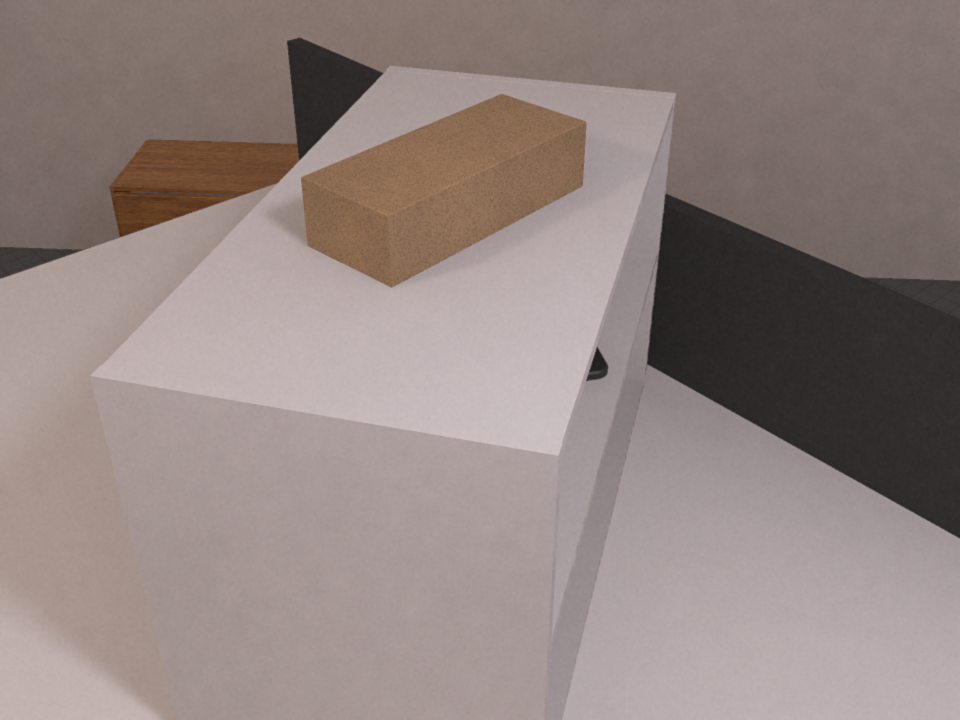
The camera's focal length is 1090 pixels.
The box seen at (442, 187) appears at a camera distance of 650 millimeters.
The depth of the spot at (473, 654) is 618 millimeters.
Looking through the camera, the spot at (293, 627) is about 647 millimeters away.
